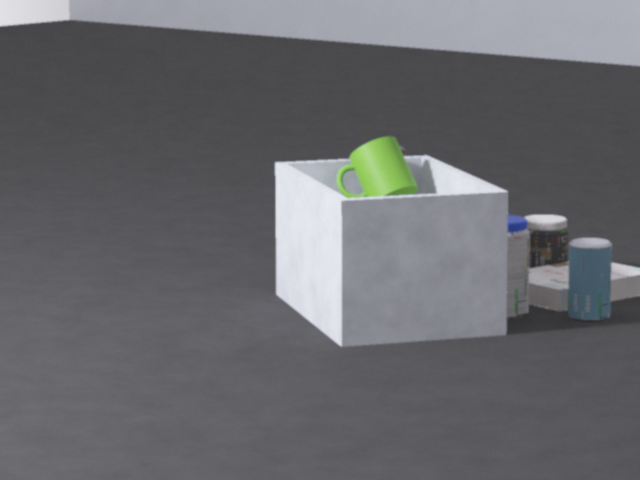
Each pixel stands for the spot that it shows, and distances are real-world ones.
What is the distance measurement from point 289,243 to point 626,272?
562 millimetres

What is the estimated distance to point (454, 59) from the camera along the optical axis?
7148 millimetres

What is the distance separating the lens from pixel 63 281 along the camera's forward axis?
363.7cm

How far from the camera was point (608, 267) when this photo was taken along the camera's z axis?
331.3 centimetres

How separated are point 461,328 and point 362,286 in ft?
0.566

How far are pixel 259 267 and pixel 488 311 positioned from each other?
2.096 feet

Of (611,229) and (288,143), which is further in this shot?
(288,143)

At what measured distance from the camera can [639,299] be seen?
11.413 feet

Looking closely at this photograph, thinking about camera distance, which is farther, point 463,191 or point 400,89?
point 400,89

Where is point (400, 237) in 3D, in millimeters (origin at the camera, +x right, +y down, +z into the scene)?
(119, -4, 3163)

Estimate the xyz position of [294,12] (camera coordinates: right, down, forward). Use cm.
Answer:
(-9.4, -84.1, 790.1)

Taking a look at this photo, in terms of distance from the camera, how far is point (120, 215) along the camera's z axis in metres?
4.262

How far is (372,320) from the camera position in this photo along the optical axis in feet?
10.414

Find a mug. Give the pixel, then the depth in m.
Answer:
(379, 170), 3.425 m

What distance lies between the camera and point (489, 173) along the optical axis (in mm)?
4765

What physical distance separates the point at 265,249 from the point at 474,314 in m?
0.773

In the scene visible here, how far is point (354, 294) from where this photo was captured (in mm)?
3159

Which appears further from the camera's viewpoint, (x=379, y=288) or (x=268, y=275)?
(x=268, y=275)
